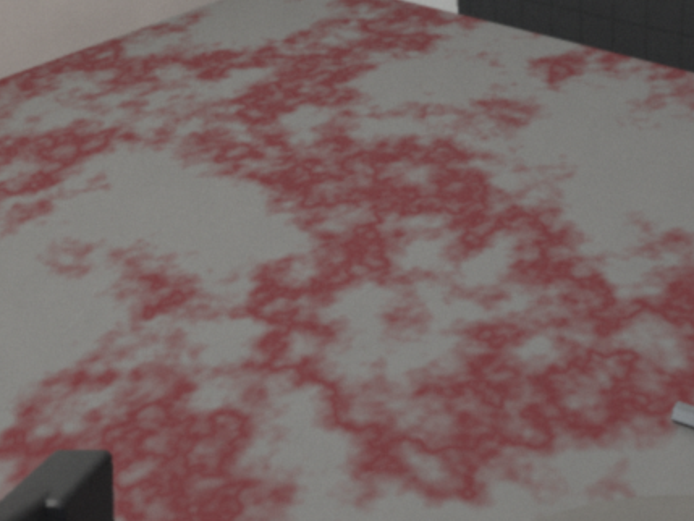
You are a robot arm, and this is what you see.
Depth estimate for the spot at (159, 360), please. Use mm. Tell me briefly.
=> Maybe 349 mm.
Work out how far the spot at (42, 389) is from the spot at (389, 73). Use mm. Tell me briefly.
=> They're about 271 mm apart.
Report the depth value at the spot at (207, 395). Use mm. Tell me briefly.
=> Roughly 329 mm from the viewpoint.
How far into the scene is the spot at (657, 410), counting from the camera in mm? Tell me briefly.
=> 291 mm.
Can you tell how far the spot at (677, 408) is from the camera in mm? Tell me briefly.
=> Around 282 mm.
What distance is the spot at (42, 389) from the camera at in mm? Tell me briefly.
=> The spot at (42, 389) sits about 345 mm away.
For this image, is the camera closer to the spot at (389, 73) or not, when compared with the spot at (104, 211)? (Y/N)
=> N
